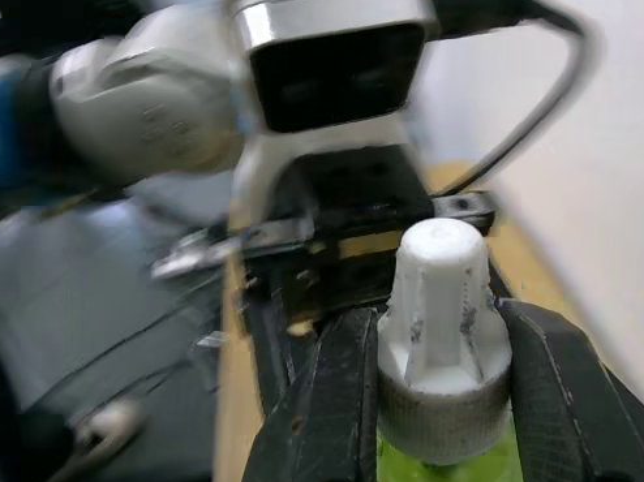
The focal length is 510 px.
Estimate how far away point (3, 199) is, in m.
0.238
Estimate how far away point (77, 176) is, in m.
0.223
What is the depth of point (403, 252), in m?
0.083
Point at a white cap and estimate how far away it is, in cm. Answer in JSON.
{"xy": [443, 339], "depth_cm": 8.3}
